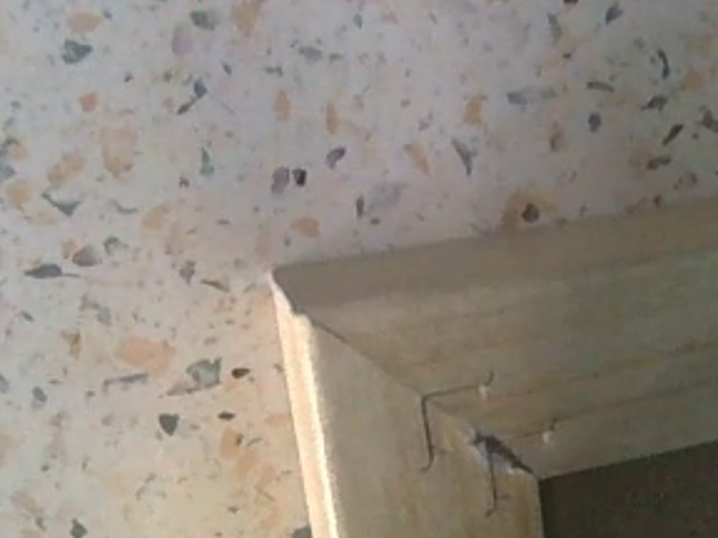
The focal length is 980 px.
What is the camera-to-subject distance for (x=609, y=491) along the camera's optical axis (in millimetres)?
104

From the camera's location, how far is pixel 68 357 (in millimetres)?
98

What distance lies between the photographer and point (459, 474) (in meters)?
0.09

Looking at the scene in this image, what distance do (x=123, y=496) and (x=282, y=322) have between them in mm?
25

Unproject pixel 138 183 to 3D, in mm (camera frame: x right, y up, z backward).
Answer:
(-21, 8, -97)

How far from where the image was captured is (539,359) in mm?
88

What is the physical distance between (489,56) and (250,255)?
0.03 meters

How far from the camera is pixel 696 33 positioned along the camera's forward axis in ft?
0.34

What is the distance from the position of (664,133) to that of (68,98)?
6.1 centimetres

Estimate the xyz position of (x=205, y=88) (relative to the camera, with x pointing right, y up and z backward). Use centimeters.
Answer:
(-1.4, 1.7, -9.7)

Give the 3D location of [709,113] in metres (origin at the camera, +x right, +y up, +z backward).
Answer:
(0.039, 0.017, -0.106)

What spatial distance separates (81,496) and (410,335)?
0.04m

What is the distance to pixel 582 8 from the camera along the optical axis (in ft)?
0.34

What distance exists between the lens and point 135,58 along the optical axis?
0.313 ft

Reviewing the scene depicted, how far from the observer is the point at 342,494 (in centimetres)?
8.7

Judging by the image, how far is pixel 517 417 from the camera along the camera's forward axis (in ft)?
0.29

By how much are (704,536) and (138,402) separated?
6.4 centimetres
